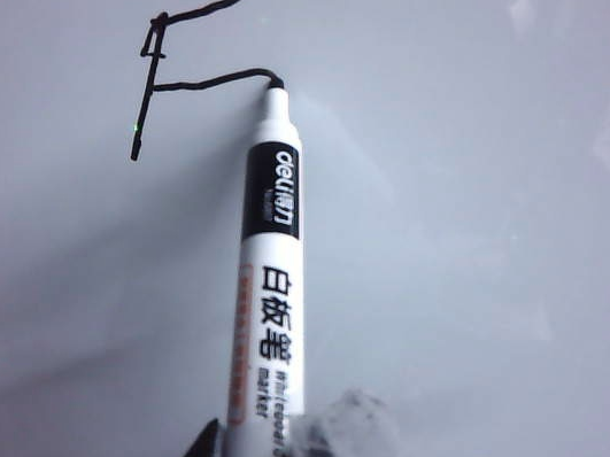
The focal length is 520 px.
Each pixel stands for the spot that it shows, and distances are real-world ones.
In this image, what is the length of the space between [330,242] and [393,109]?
48mm

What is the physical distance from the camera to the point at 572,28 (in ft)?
0.447

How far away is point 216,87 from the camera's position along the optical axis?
6.47 inches

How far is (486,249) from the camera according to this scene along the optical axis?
0.163 m

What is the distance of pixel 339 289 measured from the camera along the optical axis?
0.583 ft

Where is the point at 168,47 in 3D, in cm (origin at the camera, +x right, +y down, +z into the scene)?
(-4.2, -5.6, 16.4)

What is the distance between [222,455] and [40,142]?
0.464ft

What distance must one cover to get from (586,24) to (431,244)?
0.074m

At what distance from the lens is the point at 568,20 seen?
0.446 feet

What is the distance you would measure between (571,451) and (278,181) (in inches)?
5.68

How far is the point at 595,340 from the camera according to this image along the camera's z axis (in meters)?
0.164

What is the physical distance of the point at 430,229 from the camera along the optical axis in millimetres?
165

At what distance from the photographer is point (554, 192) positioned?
15.2cm

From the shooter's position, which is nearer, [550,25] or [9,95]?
[550,25]

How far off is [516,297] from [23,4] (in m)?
0.184

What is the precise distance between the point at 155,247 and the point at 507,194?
4.69 inches

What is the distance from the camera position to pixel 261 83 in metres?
0.161

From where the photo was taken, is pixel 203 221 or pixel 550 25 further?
pixel 203 221

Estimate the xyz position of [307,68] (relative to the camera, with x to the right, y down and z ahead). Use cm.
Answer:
(0.1, -4.8, 15.7)

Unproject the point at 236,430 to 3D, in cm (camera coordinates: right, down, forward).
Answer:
(-1.2, 3.5, 9.1)
